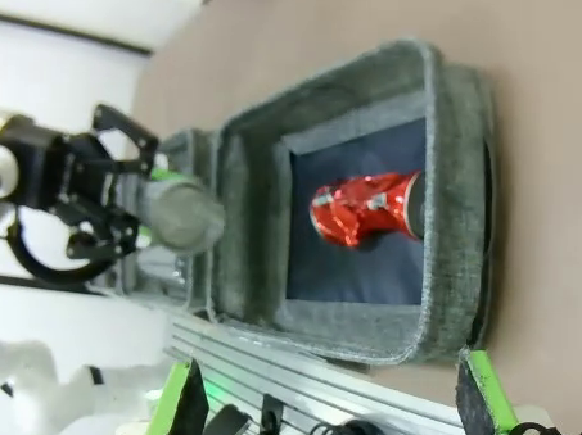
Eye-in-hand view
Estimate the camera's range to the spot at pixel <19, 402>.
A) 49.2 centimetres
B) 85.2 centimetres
B
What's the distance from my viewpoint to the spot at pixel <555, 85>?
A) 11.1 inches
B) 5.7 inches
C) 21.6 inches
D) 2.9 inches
A
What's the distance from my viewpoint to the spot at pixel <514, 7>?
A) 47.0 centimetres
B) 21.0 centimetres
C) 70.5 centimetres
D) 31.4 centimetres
D
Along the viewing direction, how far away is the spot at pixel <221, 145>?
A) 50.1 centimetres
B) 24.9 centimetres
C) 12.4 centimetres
A
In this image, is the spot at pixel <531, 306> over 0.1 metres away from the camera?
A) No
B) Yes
B
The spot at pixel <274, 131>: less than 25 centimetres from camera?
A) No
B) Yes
A
